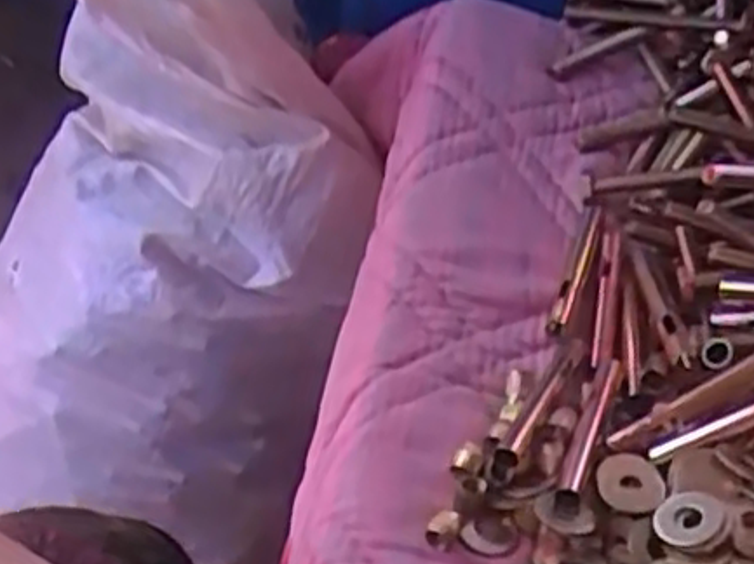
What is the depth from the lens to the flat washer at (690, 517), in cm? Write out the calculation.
Edge pixels: (651, 521), (728, 521)
Real span across the view ~ 2.9 cm
Span in the image = 728 - 651 = 77 px
Focal length ~ 1050 px
Depth = focal length * real span / span in the image = 1050 * 2.9 / 77 = 39.5 cm
